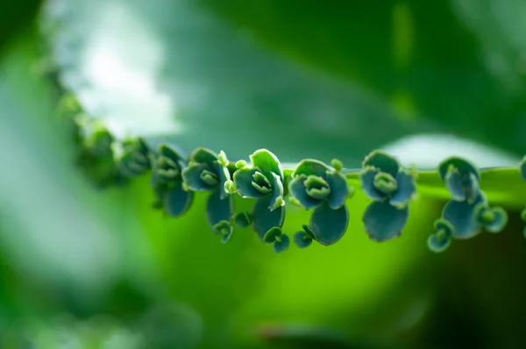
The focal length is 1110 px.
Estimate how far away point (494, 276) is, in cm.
16.8
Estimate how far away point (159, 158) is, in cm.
13.9
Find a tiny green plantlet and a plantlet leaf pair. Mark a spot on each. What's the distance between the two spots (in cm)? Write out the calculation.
Tiny green plantlet: at (464, 206), depth ≈ 12.4 cm
Plantlet leaf pair: at (213, 182), depth ≈ 13.3 cm
Difference in the image plane ≈ 2.8 cm
Depth difference = 13.3 - 12.4 = 0.9 cm
Distance = √(difference in the image plane² + depth difference²) = √(2.8² + 0.9²) = 2.9 cm
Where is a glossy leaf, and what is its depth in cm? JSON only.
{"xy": [266, 217], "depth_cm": 13.2}
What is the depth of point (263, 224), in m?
0.13
